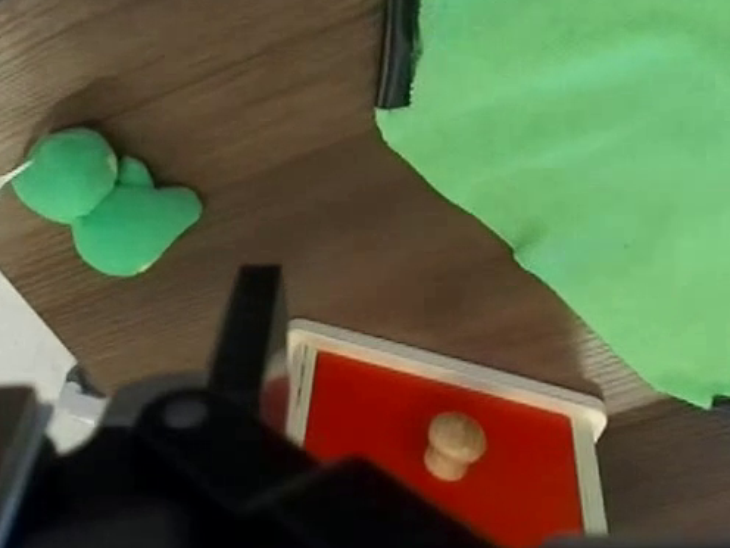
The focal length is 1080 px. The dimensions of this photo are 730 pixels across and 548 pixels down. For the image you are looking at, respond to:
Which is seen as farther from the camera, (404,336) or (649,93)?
(404,336)

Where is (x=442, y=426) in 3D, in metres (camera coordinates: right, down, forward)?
(0.030, 0.058, 0.421)

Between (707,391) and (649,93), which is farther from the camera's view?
(707,391)

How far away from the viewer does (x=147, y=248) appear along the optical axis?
1.369 ft

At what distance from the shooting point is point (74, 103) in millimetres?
416

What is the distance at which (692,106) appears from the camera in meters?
0.38

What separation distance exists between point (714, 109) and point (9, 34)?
0.852 feet

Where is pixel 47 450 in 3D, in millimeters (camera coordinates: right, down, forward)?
(-33, 18, 115)

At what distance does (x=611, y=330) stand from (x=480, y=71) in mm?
136

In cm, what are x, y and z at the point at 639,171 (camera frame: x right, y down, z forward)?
(10.3, -3.9, 40.0)

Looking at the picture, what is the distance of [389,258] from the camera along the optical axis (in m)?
0.45

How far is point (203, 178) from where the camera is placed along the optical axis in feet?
1.41

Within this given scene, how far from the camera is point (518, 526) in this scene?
414 millimetres

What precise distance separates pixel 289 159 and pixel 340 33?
6.0 cm

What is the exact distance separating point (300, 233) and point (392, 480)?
0.35m

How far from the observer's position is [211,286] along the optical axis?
1.530 ft

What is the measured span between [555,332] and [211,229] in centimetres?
15.2

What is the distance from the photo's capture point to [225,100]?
40.7 centimetres

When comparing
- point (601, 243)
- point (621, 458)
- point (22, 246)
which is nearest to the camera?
point (601, 243)

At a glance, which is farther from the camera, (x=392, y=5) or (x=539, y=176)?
(x=539, y=176)

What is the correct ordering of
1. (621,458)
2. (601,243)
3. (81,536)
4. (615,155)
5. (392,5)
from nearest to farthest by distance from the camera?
1. (81,536)
2. (392,5)
3. (615,155)
4. (601,243)
5. (621,458)

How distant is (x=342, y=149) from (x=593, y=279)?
4.56 inches

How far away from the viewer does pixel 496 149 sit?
40.3 cm
